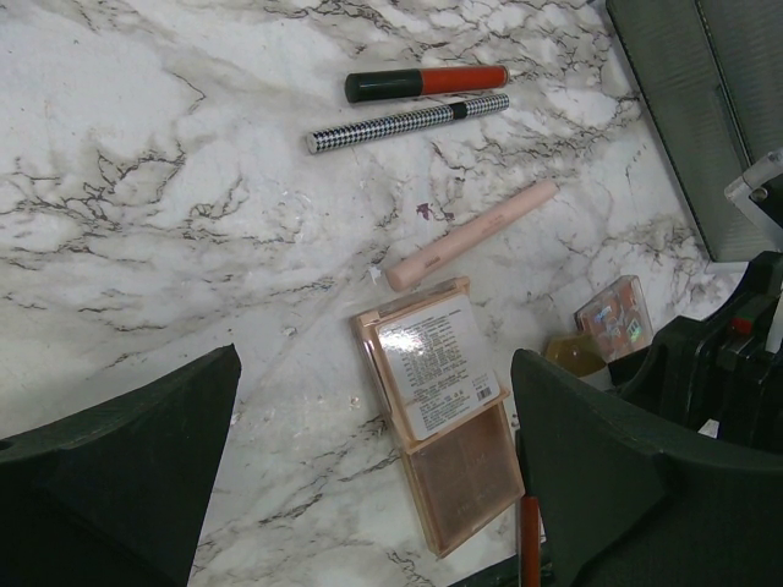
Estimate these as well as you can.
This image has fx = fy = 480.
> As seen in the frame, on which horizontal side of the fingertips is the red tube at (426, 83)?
Right.
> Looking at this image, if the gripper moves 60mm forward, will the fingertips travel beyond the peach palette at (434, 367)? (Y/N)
Y.
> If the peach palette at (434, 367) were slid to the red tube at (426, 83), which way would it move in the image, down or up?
Up.
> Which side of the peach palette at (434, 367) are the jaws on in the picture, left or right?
Left.
